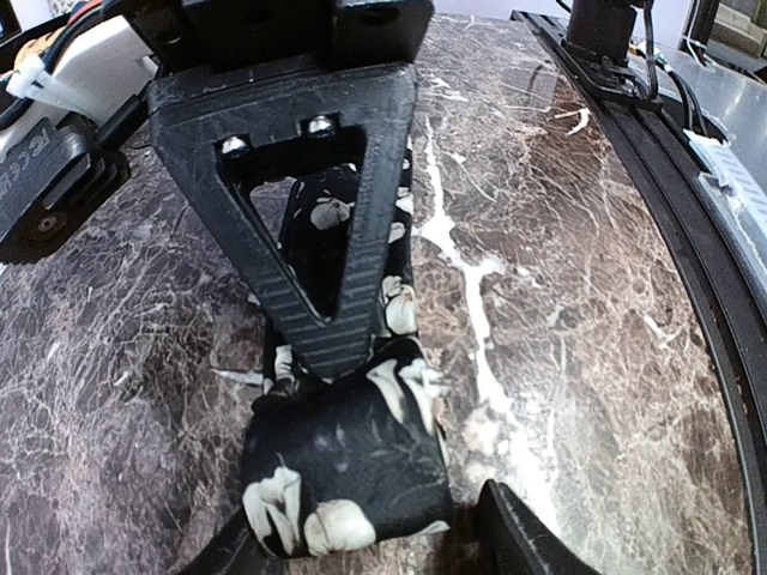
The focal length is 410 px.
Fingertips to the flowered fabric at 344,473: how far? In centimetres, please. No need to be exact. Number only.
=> 3
